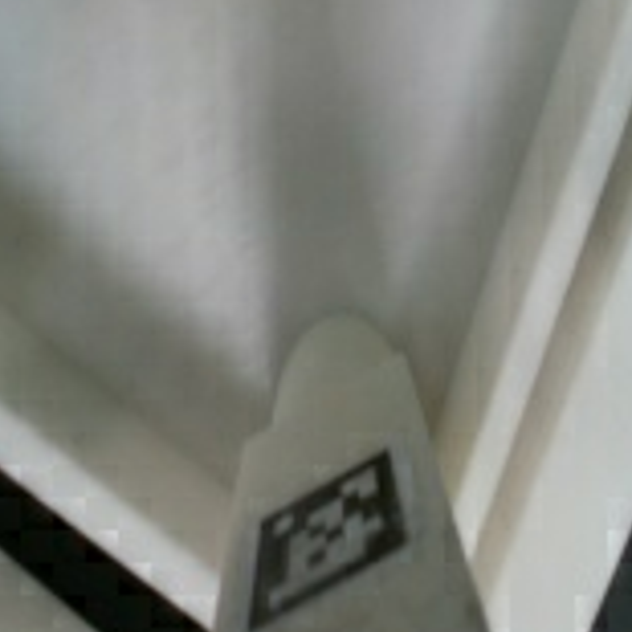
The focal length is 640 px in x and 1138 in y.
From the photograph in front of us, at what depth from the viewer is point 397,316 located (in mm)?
133

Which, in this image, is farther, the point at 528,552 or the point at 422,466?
the point at 528,552

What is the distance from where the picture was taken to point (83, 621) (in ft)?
0.46

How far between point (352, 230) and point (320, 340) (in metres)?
0.01

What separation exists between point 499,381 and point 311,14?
0.05m

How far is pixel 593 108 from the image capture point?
0.11 meters

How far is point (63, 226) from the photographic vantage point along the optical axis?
13.1 centimetres

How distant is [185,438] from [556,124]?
0.08m

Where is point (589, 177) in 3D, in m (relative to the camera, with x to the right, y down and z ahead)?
(0.047, -0.013, 0.109)

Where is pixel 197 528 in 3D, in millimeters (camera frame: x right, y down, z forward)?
(-22, 23, 123)

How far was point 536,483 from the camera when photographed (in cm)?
12.0

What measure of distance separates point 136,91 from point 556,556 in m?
0.10

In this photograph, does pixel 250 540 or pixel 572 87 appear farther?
pixel 572 87

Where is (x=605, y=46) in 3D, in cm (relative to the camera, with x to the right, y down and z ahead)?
(4.9, -2.6, 10.9)

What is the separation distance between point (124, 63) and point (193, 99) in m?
0.01

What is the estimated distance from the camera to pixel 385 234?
0.428 feet

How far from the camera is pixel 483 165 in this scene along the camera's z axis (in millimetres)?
128

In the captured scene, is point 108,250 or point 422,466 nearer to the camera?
point 422,466

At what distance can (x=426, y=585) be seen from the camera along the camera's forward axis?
6.1cm

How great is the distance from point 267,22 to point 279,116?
0.033 ft

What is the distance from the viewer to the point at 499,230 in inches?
5.12
